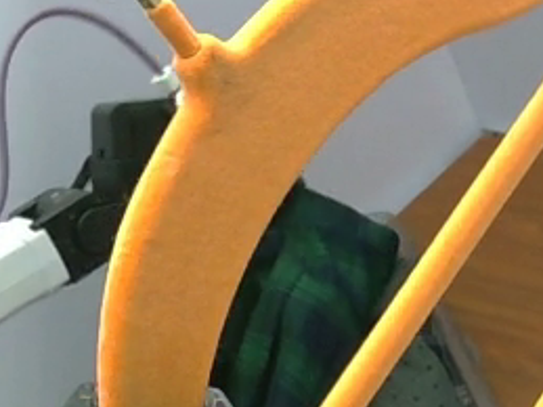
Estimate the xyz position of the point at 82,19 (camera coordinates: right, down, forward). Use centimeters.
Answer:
(-20.6, -19.9, 90.5)

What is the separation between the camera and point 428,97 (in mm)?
1210

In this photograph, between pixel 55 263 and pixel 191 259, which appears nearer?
pixel 191 259

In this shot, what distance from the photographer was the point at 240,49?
123 mm

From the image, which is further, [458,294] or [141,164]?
[458,294]

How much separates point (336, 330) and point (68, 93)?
1.304 feet

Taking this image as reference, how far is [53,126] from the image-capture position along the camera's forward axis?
0.902 m

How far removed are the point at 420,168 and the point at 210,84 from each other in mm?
1124

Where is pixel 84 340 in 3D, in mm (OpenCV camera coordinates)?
(-227, 166, 976)

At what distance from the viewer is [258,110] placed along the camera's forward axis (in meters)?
0.125

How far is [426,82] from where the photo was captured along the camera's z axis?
1.203m

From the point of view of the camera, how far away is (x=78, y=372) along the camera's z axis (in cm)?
97.6

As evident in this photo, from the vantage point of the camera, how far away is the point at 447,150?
1.247 meters

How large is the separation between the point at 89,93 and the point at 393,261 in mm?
376

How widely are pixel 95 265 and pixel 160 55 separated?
1.311ft

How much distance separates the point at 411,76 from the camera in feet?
3.891

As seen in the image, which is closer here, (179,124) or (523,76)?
(179,124)
